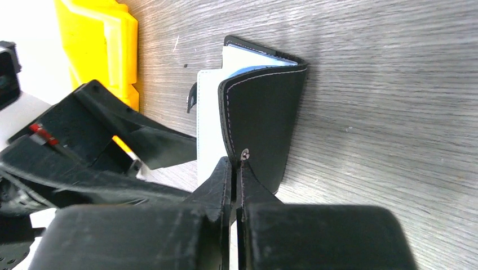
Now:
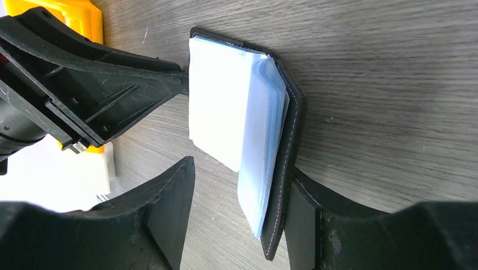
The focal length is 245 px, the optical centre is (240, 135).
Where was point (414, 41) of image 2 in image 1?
[434, 56]
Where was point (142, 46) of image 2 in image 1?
[173, 54]
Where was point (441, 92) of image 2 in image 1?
[460, 106]
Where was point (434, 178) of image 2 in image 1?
[453, 191]
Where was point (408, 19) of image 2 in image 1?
[428, 35]
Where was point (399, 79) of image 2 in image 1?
[418, 92]
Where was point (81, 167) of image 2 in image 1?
hidden
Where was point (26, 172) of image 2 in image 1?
hidden
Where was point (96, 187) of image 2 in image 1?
hidden
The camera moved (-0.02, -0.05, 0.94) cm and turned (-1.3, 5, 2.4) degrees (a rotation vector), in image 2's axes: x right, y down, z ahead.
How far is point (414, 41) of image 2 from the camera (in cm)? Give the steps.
In image 1: (434, 56)
Lens distortion: small
Corrected for the turn = (434, 56) rotated by (1.3, -5, -2.4) degrees = (399, 48)
Parallax in x = 399 - 414 = -15 px
Pixels from centre = 399 - 240 = 159 px
Depth = (focal length · move right - pixels from centre · move ahead) / parallax = (245 · (-0.02) - 159 · 0.94) / (-15) = (-4.9 - 149.46) / (-15) = -154.36 / (-15) = 10.3 cm
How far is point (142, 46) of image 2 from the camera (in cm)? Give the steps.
In image 1: (173, 54)
Lens distortion: small
Corrected for the turn = (173, 54) rotated by (1.3, -5, -2.4) degrees = (145, 49)
Parallax in x = 145 - 142 = 3 px, too small to triangulate
Depth by eye ≈ 27.0 cm
